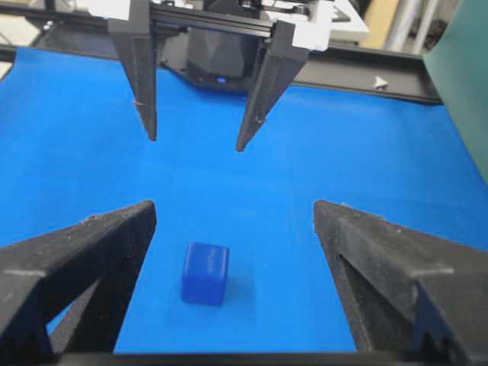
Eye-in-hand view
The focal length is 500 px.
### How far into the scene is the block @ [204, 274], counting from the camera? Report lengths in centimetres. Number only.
42

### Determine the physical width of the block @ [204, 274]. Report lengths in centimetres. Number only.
4

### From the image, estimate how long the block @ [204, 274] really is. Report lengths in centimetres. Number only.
5

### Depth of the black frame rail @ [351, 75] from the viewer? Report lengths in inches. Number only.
32

